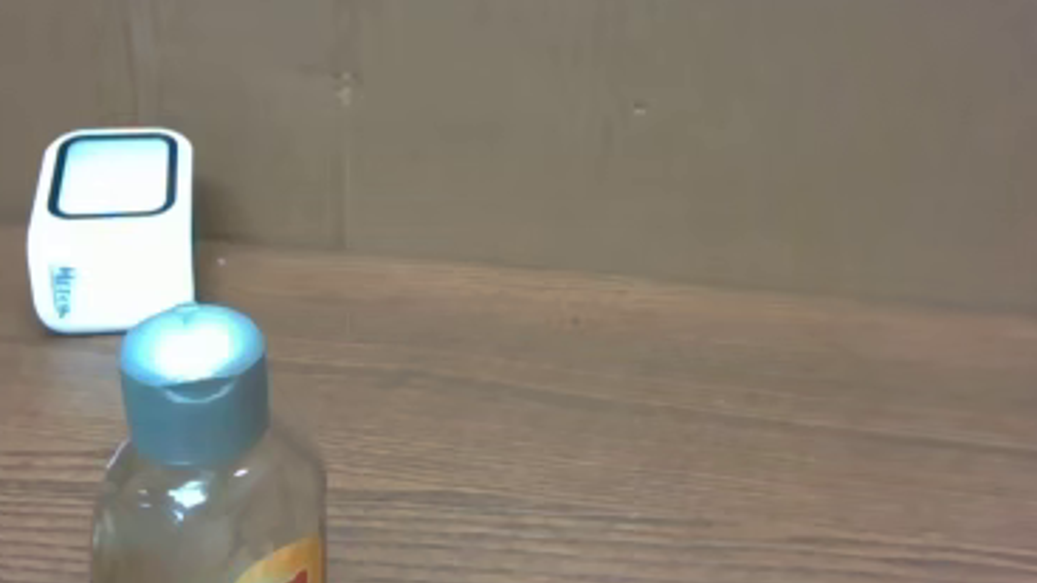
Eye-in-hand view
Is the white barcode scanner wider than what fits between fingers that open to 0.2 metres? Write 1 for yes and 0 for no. 0
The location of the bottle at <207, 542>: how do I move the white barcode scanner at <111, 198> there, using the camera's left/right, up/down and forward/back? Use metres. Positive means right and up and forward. +0.144, -0.111, -0.337
